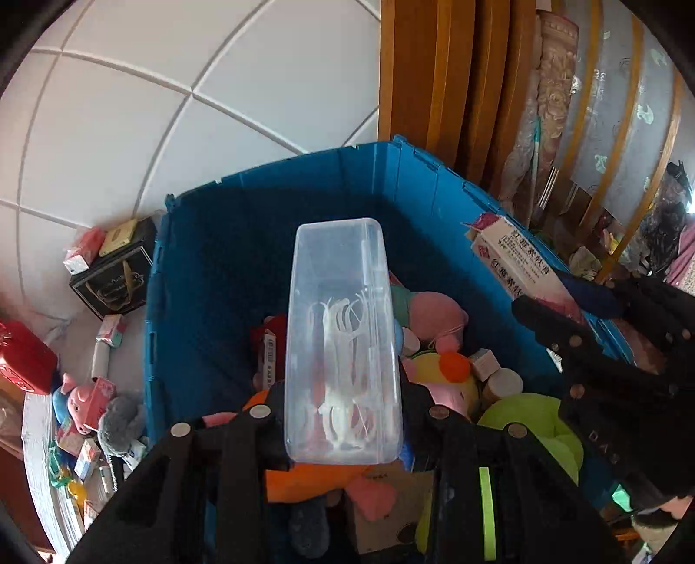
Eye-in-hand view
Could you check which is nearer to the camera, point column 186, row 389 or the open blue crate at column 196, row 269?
point column 186, row 389
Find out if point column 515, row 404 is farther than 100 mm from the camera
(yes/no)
yes
